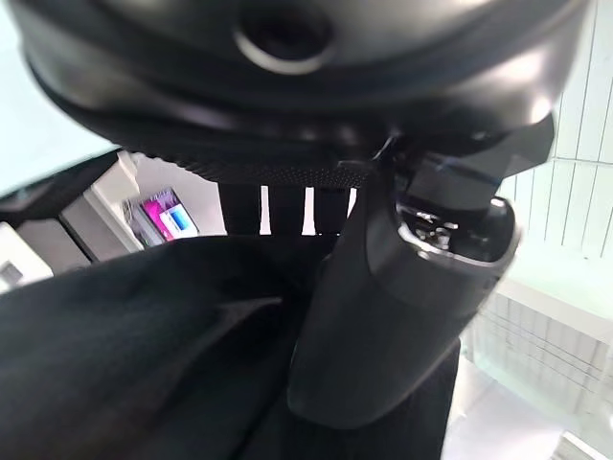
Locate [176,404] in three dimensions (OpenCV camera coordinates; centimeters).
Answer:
(-4.3, 4.9, 8.7)

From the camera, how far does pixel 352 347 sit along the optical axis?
7.0 cm

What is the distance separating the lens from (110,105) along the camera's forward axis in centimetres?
5.3

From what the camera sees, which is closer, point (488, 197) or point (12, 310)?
point (488, 197)

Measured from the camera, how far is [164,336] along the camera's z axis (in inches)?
3.72

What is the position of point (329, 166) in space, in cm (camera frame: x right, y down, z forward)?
(0.2, -1.8, 7.1)

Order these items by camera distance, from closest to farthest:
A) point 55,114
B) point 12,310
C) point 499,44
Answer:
point 499,44
point 12,310
point 55,114

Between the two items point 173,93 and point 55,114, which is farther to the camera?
point 55,114

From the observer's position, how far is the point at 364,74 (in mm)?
46

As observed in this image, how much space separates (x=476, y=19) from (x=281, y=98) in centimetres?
3.1

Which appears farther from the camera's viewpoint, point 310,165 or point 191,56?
point 310,165

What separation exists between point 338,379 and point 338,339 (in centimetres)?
1.3

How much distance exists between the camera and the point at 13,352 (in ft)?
0.281

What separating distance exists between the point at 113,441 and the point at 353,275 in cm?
7.7

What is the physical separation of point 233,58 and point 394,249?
0.042 metres

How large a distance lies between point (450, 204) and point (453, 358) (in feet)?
0.171

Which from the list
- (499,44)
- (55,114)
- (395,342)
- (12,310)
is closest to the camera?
(499,44)

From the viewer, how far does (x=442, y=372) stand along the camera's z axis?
0.276 ft

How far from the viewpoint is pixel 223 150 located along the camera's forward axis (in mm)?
62

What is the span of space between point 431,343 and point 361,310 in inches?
0.72

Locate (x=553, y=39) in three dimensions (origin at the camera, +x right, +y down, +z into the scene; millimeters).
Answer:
(35, -30, 42)

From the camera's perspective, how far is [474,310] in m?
0.063

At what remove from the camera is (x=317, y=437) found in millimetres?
84
